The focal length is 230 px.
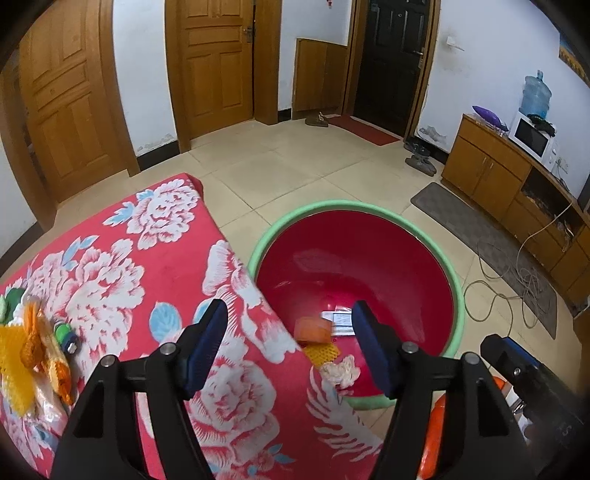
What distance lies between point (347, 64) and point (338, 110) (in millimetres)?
610

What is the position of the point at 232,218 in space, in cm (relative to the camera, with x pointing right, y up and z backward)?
(-29.4, 13.1, -108.8)

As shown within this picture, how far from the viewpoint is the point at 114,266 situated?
199 millimetres

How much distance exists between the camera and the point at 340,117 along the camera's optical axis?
7.444 ft

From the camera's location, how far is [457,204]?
4.171 ft

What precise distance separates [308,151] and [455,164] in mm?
1112

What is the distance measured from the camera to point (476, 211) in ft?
4.090

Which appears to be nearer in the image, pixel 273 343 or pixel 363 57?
pixel 273 343

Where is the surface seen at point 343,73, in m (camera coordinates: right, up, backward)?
(0.568, 1.919, -1.966)

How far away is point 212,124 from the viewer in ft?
5.903

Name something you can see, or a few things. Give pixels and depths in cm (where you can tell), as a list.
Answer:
- box (313,329)
- table (111,280): 18.7 cm
- basin (457,291): 19.8 cm

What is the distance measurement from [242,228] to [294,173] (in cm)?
54.5

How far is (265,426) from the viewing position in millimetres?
119

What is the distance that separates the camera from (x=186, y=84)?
4.432 ft

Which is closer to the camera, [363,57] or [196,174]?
[196,174]

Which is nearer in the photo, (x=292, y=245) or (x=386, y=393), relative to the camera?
(x=386, y=393)

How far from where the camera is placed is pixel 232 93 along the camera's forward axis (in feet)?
5.695

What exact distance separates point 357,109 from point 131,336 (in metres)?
2.912
